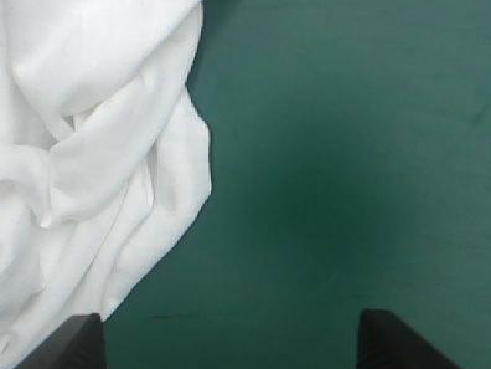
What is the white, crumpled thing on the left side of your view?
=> It is a piece of soft white fabric lying in folds.
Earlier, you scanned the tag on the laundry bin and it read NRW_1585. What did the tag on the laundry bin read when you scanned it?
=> NRW_1585
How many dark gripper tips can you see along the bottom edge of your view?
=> Two gripper tips
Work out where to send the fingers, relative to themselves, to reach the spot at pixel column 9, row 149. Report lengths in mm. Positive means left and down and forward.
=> +76, -11, +107
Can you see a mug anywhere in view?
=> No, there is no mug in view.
